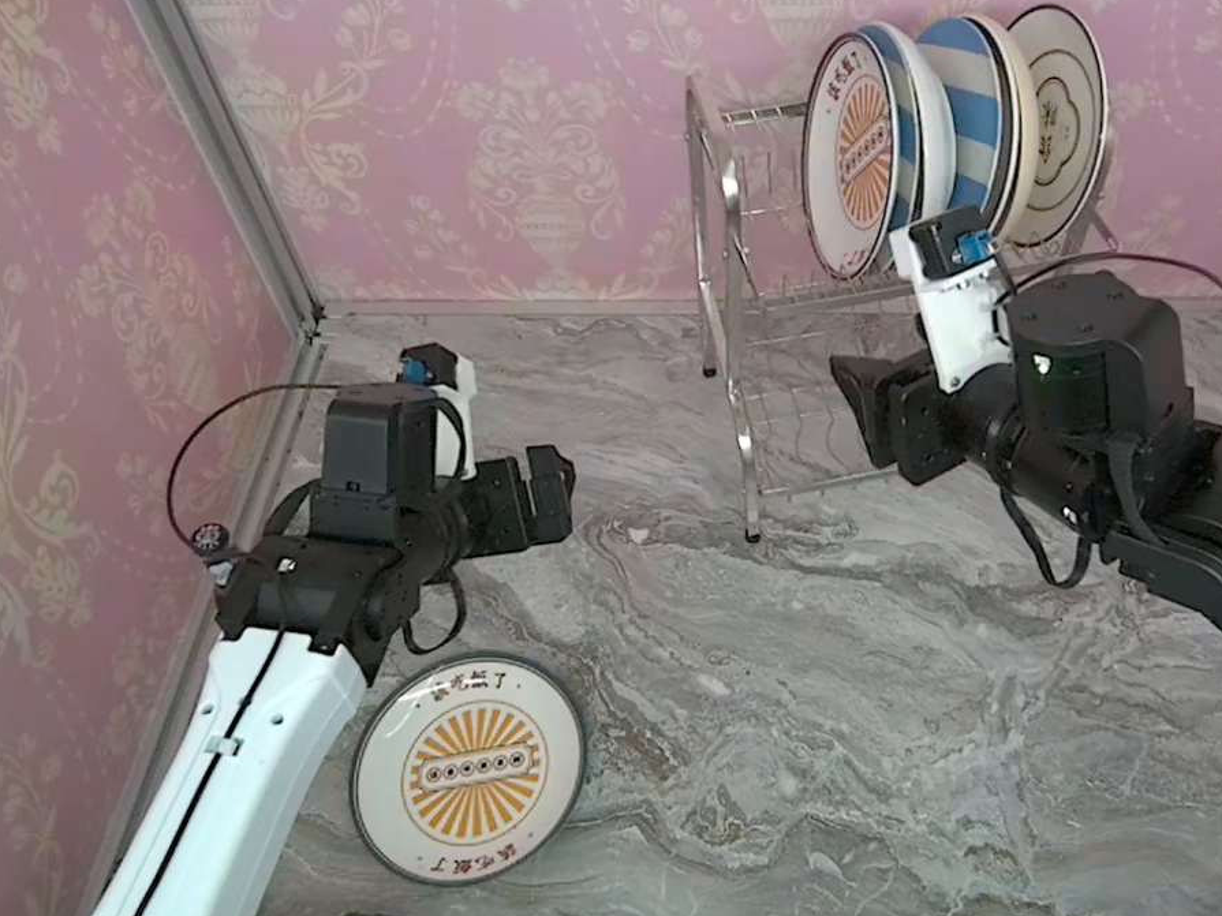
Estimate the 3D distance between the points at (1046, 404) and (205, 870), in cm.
41.6
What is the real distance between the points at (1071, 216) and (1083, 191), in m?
0.054
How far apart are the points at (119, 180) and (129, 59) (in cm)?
11.4
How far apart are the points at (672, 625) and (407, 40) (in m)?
0.630
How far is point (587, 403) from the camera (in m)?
1.151
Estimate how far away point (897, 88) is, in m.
0.767
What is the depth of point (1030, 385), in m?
0.459
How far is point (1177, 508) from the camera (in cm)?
43.8
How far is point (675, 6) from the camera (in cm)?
97.4
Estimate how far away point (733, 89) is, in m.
1.040
